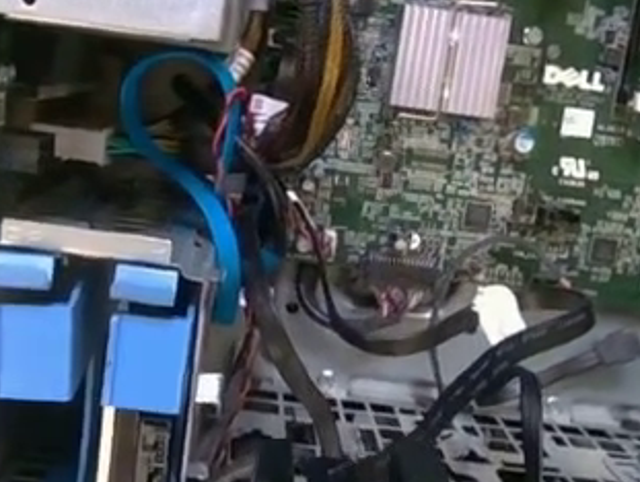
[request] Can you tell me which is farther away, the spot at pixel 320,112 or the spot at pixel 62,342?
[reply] The spot at pixel 320,112
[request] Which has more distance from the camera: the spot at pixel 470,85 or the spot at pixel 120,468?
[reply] The spot at pixel 470,85
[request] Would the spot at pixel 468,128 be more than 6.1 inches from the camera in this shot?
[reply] Yes
